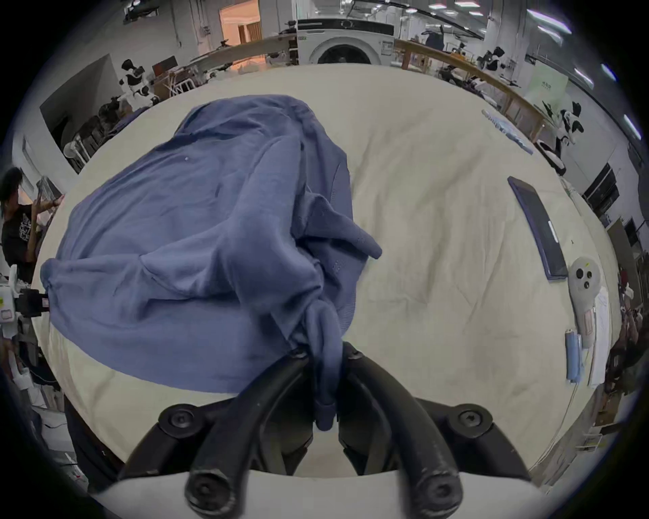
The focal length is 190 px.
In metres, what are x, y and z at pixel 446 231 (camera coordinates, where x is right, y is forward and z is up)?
(0.106, 0.146, 0.025)

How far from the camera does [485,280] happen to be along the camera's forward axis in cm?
12.7

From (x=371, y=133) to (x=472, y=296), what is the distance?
0.218 meters

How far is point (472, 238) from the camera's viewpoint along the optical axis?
14.2cm

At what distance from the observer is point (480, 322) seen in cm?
11.7

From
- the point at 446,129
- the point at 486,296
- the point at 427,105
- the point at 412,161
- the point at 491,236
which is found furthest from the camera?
the point at 427,105

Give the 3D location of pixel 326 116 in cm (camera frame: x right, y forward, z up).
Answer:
(0.3, 23.2, 21.1)

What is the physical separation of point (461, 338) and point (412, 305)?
0.049 metres

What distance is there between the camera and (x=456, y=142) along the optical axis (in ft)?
0.701

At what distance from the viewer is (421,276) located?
0.136 meters

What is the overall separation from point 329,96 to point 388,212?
11.59 inches

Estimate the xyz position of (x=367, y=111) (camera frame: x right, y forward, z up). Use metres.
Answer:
(0.069, 0.242, 0.237)

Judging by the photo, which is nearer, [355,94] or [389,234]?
[389,234]

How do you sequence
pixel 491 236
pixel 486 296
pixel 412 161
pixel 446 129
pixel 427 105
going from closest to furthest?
pixel 486 296, pixel 491 236, pixel 412 161, pixel 446 129, pixel 427 105

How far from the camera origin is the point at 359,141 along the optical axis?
200 mm

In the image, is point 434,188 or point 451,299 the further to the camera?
point 434,188

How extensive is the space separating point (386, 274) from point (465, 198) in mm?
130

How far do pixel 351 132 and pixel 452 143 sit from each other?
0.521 ft

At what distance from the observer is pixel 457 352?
11.1 centimetres

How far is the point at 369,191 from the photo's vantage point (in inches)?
6.68

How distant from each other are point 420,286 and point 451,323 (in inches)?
1.51

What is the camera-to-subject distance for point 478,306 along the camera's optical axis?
122mm
